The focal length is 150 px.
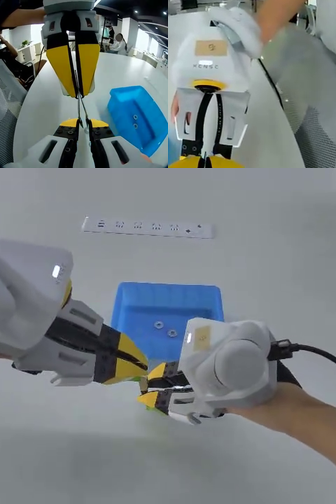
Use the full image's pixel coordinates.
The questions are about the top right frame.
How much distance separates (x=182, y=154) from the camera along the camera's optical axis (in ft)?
0.463

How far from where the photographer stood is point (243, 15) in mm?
116

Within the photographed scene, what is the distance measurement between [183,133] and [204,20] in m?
1.112

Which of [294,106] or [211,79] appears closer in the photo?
[211,79]

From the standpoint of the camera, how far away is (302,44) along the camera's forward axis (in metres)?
0.355

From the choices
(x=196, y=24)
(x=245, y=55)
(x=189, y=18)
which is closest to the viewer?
(x=245, y=55)

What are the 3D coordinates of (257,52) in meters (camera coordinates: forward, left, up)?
(0.128, -0.006, 0.028)

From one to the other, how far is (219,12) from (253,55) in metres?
0.049

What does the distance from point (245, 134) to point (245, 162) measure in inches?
2.33

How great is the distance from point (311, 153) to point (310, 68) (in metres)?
0.189

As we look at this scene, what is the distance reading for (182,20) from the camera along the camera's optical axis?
1.116m

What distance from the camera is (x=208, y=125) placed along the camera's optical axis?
26.4 cm

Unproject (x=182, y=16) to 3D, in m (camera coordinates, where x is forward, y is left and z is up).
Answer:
(1.323, 0.703, 0.763)

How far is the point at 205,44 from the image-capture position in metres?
0.105

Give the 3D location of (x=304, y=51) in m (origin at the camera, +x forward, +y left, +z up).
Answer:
(0.352, -0.139, 0.082)

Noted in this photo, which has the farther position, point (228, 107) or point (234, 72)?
point (228, 107)

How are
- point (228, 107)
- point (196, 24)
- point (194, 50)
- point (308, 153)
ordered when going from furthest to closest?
point (196, 24) > point (308, 153) > point (228, 107) > point (194, 50)

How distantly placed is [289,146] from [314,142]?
0.057 meters

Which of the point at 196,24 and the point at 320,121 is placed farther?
the point at 196,24

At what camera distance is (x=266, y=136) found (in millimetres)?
264

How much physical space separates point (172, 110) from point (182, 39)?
0.626 metres

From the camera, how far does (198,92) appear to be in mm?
156

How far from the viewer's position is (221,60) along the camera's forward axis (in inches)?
4.08
